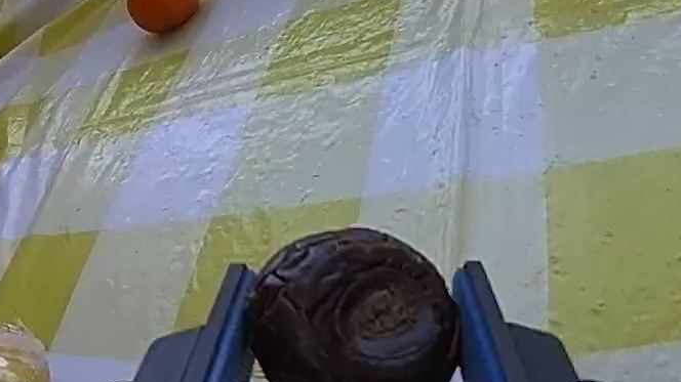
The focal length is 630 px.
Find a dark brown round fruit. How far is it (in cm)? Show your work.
Location: (357, 330)
Endpoints: (257, 363), (449, 287)
Span in pixels = √((449 - 257)² + (363 - 287)²) = 206 px
True span ≈ 3.8 cm
Distance = focal length · true span / span in pixels = 630 · 3.8 / 206 = 11.6 cm
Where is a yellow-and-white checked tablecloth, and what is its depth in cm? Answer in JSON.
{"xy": [670, 89], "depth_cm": 16.9}
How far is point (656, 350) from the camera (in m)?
0.12
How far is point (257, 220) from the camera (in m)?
0.20
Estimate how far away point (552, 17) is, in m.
0.21
